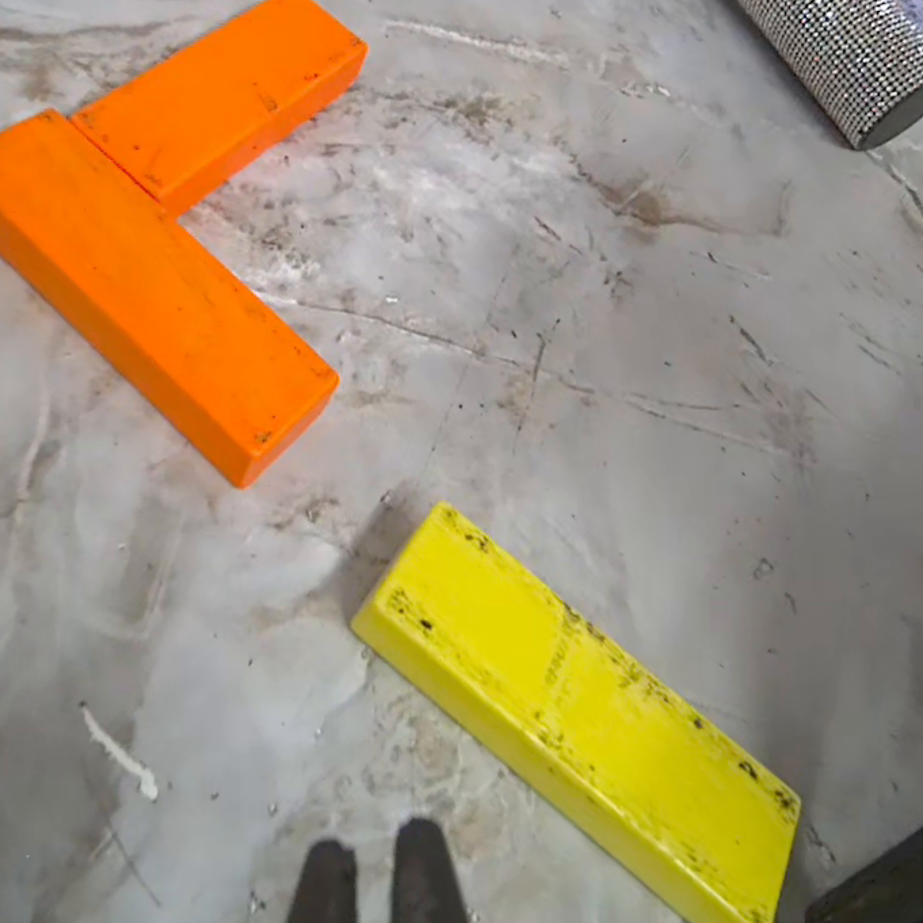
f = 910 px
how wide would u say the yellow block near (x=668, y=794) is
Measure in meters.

~0.031m

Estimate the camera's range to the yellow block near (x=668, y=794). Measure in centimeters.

~17.0cm

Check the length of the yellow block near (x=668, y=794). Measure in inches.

~3.5in

